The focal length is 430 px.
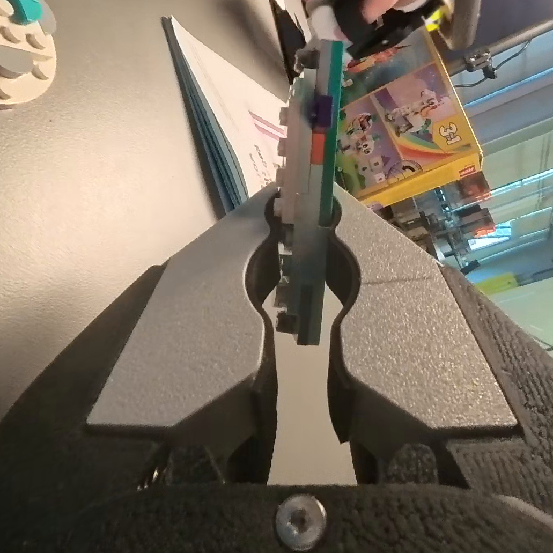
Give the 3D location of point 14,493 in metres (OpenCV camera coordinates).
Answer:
(-0.034, 0.027, 0.063)

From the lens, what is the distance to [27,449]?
68 mm

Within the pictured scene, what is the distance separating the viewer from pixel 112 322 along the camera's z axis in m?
0.086

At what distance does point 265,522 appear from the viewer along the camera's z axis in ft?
0.179

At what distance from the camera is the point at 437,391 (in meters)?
0.070

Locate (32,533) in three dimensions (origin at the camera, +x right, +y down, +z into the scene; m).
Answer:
(-0.029, 0.030, 0.059)

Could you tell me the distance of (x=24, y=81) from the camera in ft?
0.401

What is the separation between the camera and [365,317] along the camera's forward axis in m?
0.083

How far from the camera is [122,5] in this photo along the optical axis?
184 mm

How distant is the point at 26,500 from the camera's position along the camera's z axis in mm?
63

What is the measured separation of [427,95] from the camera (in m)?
0.388
